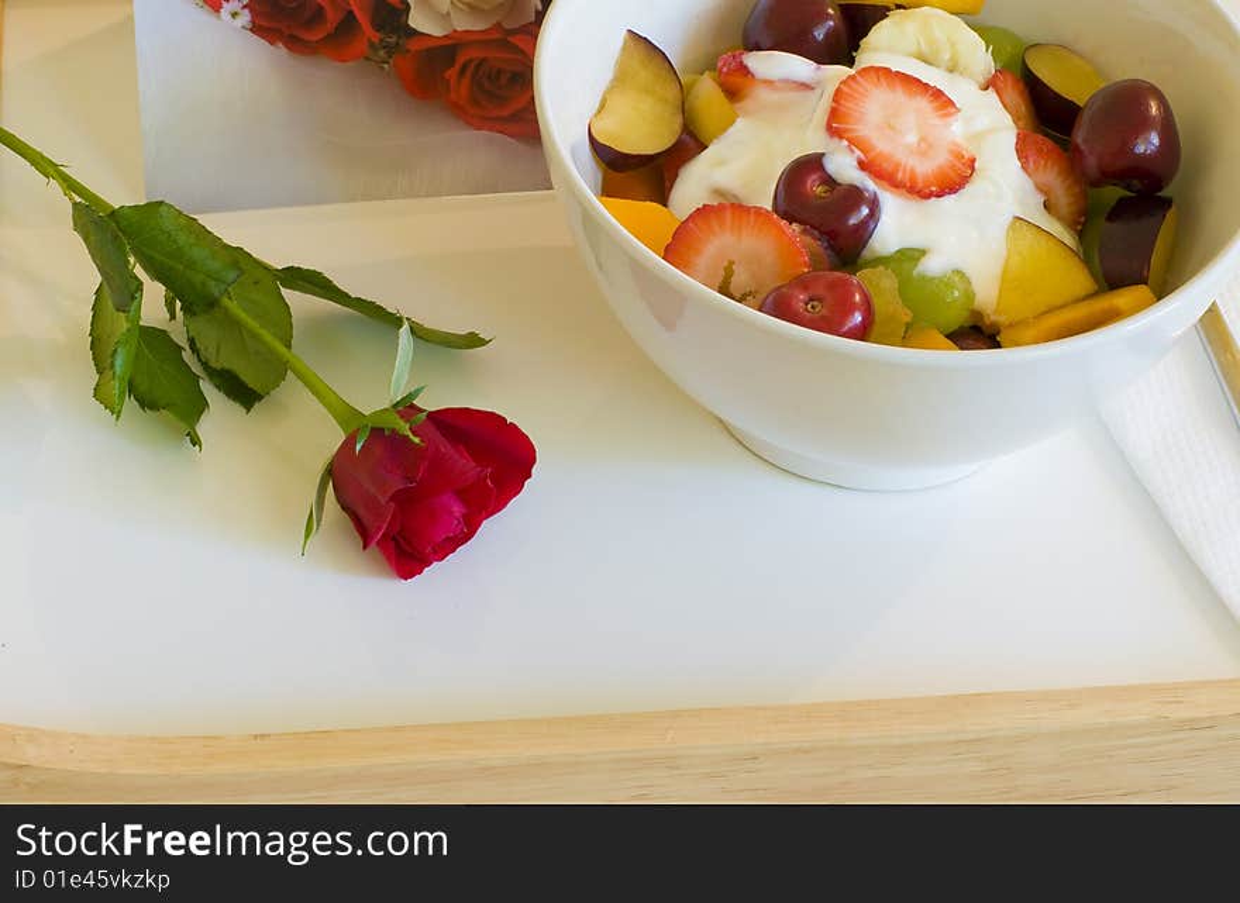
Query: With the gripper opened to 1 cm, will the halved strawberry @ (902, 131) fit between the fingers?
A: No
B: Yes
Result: A
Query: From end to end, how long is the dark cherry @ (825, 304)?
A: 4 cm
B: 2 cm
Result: B
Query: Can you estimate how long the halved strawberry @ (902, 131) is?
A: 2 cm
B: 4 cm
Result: B
